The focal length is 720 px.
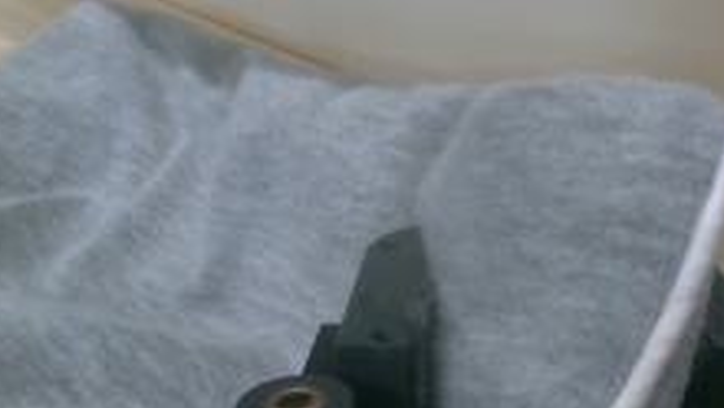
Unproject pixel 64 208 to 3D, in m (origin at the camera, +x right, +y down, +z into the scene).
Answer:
(-0.067, 0.001, 0.174)

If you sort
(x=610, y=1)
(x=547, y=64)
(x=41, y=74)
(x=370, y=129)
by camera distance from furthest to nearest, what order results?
(x=41, y=74) → (x=370, y=129) → (x=547, y=64) → (x=610, y=1)

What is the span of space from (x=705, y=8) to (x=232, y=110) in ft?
0.412

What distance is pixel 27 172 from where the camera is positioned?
184 millimetres

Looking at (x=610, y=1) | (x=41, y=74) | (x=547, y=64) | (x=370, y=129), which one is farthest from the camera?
(x=41, y=74)

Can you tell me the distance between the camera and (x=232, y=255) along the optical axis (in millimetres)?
164

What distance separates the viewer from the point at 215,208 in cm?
17.4

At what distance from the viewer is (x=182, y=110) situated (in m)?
0.192

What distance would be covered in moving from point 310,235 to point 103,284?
1.69 inches

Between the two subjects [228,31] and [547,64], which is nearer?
[547,64]

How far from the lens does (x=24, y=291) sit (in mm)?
148

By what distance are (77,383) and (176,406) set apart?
16 mm

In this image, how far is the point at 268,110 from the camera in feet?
0.601

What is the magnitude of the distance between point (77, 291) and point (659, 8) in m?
0.120

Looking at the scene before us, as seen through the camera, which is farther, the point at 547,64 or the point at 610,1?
the point at 547,64

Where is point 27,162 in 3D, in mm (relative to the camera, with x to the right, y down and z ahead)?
(-79, -10, 185)

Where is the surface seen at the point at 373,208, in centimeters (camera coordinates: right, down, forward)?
(0.3, 0.1, 15.5)

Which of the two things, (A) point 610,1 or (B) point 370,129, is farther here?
(B) point 370,129

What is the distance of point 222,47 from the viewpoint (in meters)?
0.201

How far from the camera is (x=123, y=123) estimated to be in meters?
0.189

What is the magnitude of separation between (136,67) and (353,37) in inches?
2.37

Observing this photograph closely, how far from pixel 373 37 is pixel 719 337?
120 mm

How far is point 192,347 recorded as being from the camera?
0.136 m
